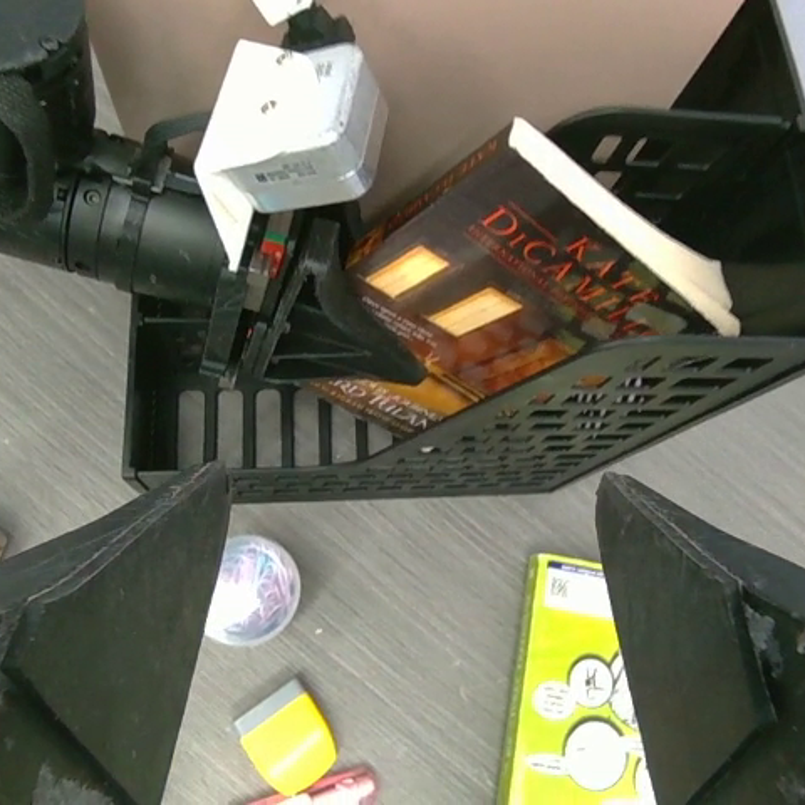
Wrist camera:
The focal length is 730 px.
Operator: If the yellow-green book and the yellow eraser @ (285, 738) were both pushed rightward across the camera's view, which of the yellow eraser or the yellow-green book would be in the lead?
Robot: the yellow-green book
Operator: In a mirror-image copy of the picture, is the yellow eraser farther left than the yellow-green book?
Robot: no
